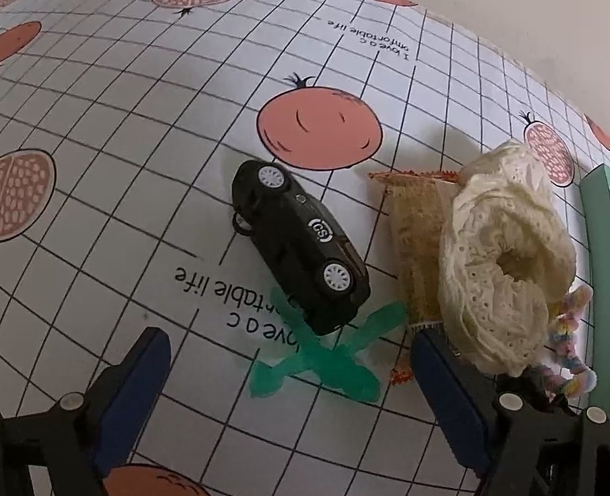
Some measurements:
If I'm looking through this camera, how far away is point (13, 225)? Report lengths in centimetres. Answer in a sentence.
The range from the camera to point (13, 225) is 12.7 cm.
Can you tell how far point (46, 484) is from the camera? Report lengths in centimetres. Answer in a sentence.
From the lens, point (46, 484) is about 9.0 cm away.
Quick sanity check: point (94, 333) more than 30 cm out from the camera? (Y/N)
N
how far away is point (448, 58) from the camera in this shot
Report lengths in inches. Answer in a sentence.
The depth of point (448, 58) is 9.2 in.
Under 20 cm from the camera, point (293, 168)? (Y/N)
Y
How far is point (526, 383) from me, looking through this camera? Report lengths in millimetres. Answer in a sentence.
In camera coordinates, point (526, 383) has a depth of 122 mm.
